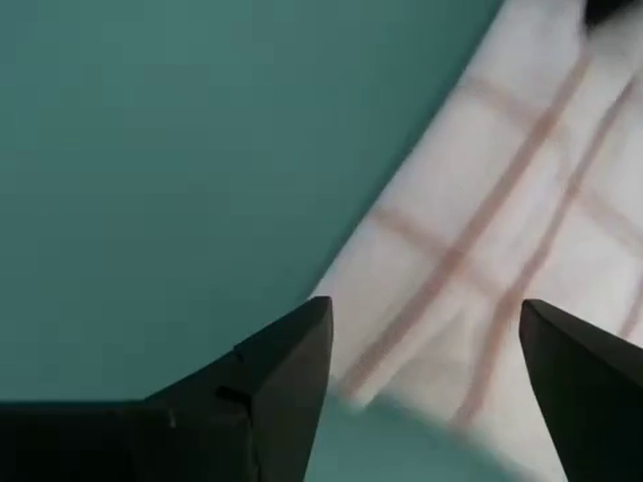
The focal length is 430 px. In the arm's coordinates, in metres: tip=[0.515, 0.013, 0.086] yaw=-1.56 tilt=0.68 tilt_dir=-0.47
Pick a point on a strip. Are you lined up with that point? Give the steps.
Strip: pixel (355, 379)
Where the gripper would land, going straight down: (340, 327)
Offset right in the image ≈ 0.008 m
Offset up in the image ≈ -0.021 m
Image right, in the arm's axes = (cos(yaw), sin(yaw)) = (cos(-1.56), sin(-1.56)) = (0.011, -1.000)
Image up, in the arm's axes = (-sin(yaw), cos(yaw)) = (1.000, 0.011)
Move = offset right × image right + offset up × image up = 0.008 × (0.011, -1.000) + (-0.021) × (1.000, 0.011) = (-0.021, -0.008) m
Goal = tip + move = (0.515, 0.013) + (-0.021, -0.008) = (0.494, 0.005) m
Distance to move = √((-0.021)² + (-0.008)²) = 0.022 m
Lined up (within 0.02 m)? 0.022 ≥ 0.02, so no
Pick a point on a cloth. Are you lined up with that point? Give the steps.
Cloth: pixel (596, 189)
Where the gripper would land, going straight down: (340, 327)
Offset right in the image ≈ 0.132 m
Offset up in the image ≈ 0.073 m
Image right, in the arm's axes = (cos(yaw), sin(yaw)) = (cos(-1.56), sin(-1.56)) = (0.011, -1.000)
Image up, in the arm's axes = (-sin(yaw), cos(yaw)) = (1.000, 0.011)
Move = offset right × image right + offset up × image up = 0.132 × (0.011, -1.000) + 0.073 × (1.000, 0.011) = (0.074, -0.131) m
Goal = tip + move = (0.515, 0.013) + (0.074, -0.131) = (0.589, -0.118) m
Distance to move = √(0.074² + (-0.131)²) = 0.150 m
Lined up (within 0.02 m)? 0.150 ≥ 0.02, so no
